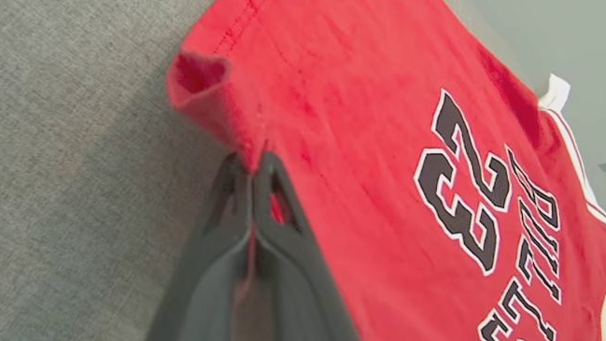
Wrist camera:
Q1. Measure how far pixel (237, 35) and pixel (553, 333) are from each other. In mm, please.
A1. About 279 mm, straight-line.

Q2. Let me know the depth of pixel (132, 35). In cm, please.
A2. 16.2 cm, roughly.

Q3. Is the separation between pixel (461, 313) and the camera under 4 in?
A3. No.

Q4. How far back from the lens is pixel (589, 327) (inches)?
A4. 14.1 in, roughly.

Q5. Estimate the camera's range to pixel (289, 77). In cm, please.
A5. That's 21.1 cm.

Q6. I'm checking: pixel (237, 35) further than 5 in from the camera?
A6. Yes.

